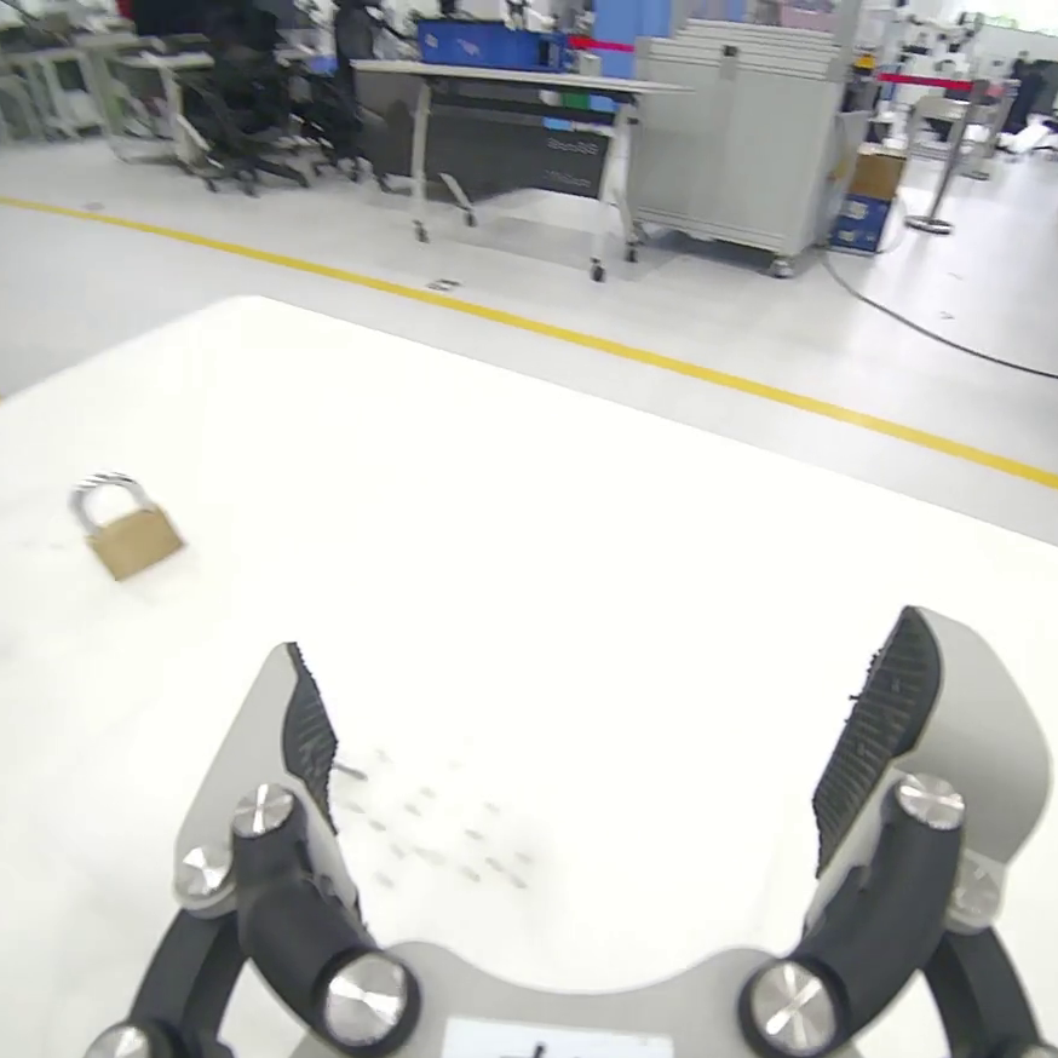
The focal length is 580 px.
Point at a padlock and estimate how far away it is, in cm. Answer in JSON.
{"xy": [125, 540], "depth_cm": 33.6}
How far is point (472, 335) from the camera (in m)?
2.260
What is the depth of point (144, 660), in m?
0.305
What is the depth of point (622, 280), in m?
2.689
